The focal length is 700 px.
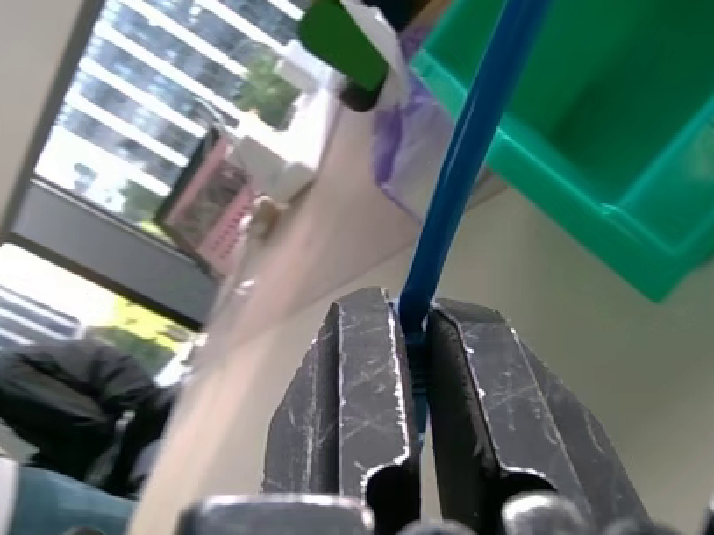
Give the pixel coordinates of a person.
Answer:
(71,390)

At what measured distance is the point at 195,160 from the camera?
77.0cm

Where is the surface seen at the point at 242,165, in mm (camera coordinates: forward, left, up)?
(597, 98, 86)

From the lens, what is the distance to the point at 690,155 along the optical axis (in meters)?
0.184

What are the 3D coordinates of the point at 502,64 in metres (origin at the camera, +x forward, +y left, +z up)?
(0.081, -0.017, 0.024)

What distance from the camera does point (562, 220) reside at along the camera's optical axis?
19.7cm

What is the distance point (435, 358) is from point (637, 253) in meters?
0.124

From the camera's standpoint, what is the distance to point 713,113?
17.9 centimetres

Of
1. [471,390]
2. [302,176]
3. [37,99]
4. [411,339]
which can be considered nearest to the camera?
[471,390]

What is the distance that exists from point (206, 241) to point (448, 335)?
2.489 ft

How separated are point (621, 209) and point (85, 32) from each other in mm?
788

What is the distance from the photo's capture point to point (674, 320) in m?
0.218

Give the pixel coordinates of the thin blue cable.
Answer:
(500, 76)

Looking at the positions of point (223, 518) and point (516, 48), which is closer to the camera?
point (223, 518)

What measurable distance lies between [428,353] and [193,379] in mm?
663

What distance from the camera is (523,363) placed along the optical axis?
0.077 meters

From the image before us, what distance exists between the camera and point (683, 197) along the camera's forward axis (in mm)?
188

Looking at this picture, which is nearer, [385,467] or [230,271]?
[385,467]

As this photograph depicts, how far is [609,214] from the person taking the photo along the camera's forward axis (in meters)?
0.190
